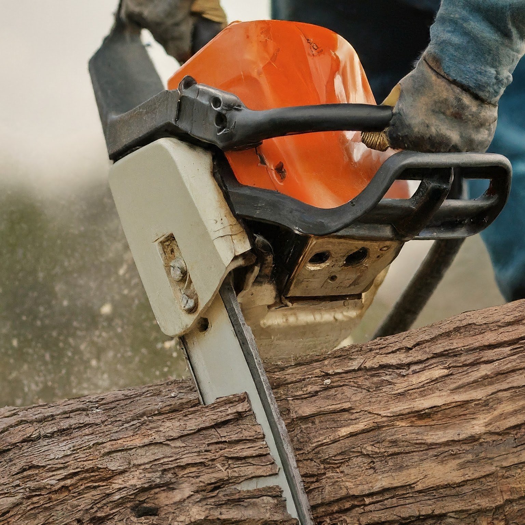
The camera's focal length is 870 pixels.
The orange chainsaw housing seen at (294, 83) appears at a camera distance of 29 inches.
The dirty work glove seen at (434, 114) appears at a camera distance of 26 inches.
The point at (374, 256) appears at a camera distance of 30 inches.
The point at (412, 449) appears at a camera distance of 29 inches.
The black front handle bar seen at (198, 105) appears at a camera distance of 29 inches.
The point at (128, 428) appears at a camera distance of 30 inches.
